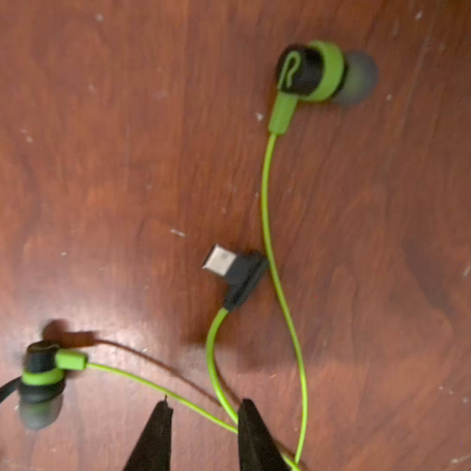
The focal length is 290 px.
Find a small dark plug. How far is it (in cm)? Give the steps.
Location: (242, 270)
Endpoints: (207, 257), (254, 288)
Apparent span = √((254 − 207)² + (288 − 257)²) = 56 px
True span ≈ 1.7 cm
Distance from the camera = focal length × true span / apparent span = 290 × 1.7 / 56 = 8.8 cm
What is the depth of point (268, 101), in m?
0.082
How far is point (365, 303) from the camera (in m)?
0.100
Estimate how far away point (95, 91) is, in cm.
8.2
